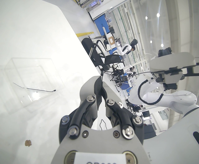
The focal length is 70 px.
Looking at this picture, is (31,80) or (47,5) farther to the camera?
(47,5)

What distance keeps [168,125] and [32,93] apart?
7049 mm

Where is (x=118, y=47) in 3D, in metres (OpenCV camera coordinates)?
(0.505, -1.010, 2.170)

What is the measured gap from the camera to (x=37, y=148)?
0.459 ft

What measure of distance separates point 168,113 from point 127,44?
18.206ft

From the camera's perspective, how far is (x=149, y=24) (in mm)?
3921

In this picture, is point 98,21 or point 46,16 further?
point 98,21

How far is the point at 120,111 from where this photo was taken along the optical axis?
0.250ft

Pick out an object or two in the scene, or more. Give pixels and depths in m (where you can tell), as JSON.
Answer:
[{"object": "clear plastic box", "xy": [30, 59]}, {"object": "small brown crumb", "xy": [28, 143], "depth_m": 0.130}, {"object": "thin black zip tie", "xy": [102, 74]}]

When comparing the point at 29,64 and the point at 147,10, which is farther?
the point at 147,10

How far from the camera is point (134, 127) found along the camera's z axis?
0.214 ft

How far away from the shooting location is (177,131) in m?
0.305

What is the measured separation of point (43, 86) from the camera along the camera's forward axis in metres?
0.198

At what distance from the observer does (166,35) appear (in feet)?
11.443

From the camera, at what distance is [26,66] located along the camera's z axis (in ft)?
0.577

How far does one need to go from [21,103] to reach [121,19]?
589.5 centimetres

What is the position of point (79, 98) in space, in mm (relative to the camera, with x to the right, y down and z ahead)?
(-92, 72, 317)

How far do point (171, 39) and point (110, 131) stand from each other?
5.440 meters
